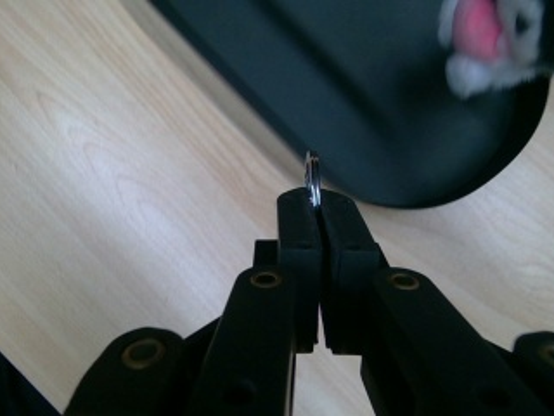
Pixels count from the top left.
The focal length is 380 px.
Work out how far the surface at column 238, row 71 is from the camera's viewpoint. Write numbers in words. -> twenty-four centimetres
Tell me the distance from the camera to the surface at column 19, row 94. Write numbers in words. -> twenty-five centimetres
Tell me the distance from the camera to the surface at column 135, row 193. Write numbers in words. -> twenty-four centimetres
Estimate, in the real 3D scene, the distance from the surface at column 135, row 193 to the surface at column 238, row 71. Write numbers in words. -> ten centimetres
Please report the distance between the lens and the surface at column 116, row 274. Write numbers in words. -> twenty-five centimetres
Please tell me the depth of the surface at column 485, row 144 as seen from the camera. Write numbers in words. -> twenty-three centimetres
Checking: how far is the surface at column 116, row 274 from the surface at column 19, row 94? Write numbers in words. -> thirteen centimetres
